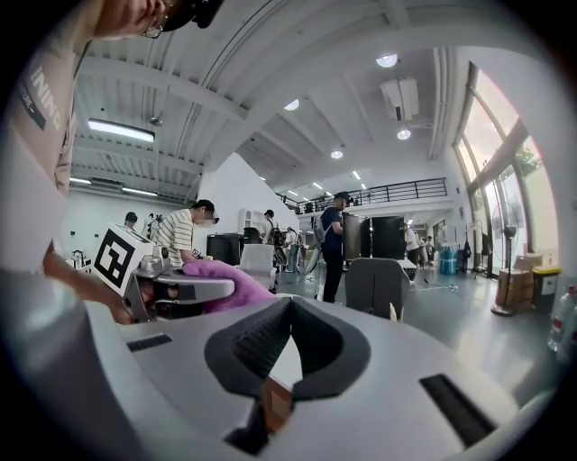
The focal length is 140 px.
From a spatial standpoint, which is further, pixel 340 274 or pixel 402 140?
pixel 402 140

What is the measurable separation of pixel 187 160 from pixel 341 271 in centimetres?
367.6

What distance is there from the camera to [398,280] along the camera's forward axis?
2.241 feet

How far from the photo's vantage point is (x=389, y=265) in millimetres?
718

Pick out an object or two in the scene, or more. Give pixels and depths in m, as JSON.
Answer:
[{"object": "cloth", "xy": [246, 288], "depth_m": 0.184}]

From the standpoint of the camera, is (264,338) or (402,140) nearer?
(264,338)

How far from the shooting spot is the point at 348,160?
535.3cm

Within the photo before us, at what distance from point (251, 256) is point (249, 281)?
177.0cm

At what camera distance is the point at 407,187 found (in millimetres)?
4328

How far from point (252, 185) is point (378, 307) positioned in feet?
14.220

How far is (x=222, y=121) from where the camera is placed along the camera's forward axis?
1.544m

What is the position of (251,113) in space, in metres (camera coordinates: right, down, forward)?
(-0.485, -1.387, 1.278)

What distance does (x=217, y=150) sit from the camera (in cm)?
197.1

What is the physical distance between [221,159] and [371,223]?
2.650 m

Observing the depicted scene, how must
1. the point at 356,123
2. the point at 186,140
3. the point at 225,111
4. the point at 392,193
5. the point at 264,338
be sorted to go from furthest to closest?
the point at 392,193
the point at 356,123
the point at 186,140
the point at 225,111
the point at 264,338

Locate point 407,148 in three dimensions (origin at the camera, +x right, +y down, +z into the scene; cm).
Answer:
(457.1, -333.3, 397.5)

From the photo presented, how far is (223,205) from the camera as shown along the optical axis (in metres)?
3.233

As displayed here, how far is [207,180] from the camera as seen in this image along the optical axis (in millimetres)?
2512
